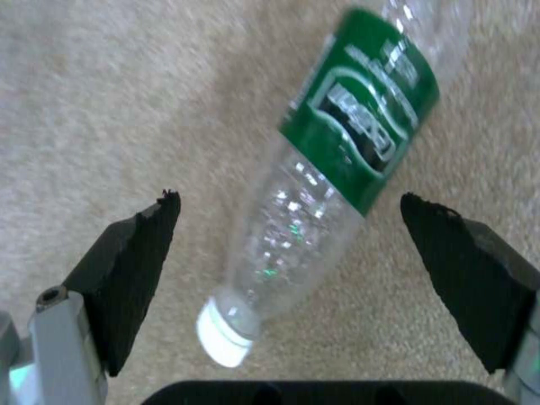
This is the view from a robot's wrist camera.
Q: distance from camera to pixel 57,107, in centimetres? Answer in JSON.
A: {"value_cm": 19.9}
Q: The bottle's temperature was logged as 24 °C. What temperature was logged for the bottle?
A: The bottle's logged temperature was 24 °C.
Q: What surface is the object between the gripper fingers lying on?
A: A beige, carpet-like surface
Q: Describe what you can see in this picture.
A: A clear plastic bottle with a white cap and a green label lies on a beige, carpet-like surface. Two black gripper fingers reach in from the left and right sides, and a dark part of the gripper shows along the bottom edge.
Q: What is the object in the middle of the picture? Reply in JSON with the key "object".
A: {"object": "plastic bottle"}
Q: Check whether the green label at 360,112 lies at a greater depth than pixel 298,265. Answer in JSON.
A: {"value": false}
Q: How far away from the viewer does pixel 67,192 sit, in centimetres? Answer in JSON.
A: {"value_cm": 19.8}
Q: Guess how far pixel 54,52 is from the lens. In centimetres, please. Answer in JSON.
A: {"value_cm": 19.8}
